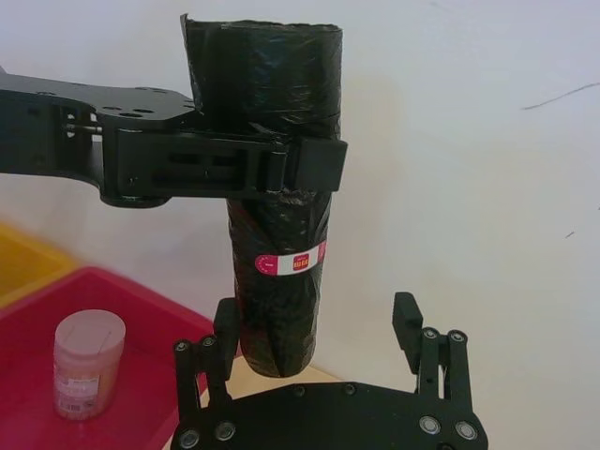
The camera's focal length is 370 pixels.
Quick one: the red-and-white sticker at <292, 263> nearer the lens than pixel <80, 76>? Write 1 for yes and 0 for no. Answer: 1
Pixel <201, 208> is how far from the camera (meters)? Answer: 0.337 meters
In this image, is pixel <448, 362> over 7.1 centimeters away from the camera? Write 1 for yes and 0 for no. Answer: 1
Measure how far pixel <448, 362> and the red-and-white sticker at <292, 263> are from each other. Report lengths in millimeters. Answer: 71 millimeters
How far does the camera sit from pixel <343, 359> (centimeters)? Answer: 34.6 centimeters
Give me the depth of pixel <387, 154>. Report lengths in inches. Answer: 10.9 inches
